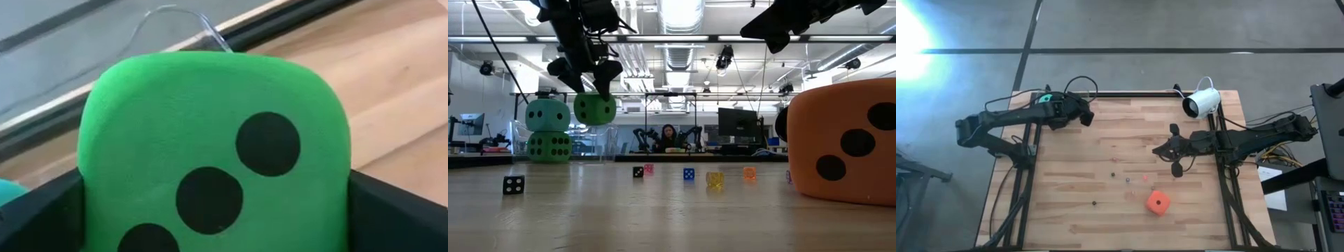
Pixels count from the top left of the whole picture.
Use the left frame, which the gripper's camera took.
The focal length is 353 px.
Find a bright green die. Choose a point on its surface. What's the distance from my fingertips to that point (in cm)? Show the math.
Where the fingertips would meet: at (213, 178), depth ≈ 11.0 cm
Bright green die: at (212, 180), depth ≈ 9.2 cm
Forward = object depth − fingertip depth = 9.2 − 11.0 = -1.8 cm
Right of the fingertips ≈ -0.2 cm
Down from the fingertips ≈ -0.3 cm
Distance = √(forward² + right² + down²) = √((-1.8)² + (-0.2)² + (-0.3)²) = 1.8 cm
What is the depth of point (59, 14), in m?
1.625
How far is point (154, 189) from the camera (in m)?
0.092
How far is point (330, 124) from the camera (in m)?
0.094
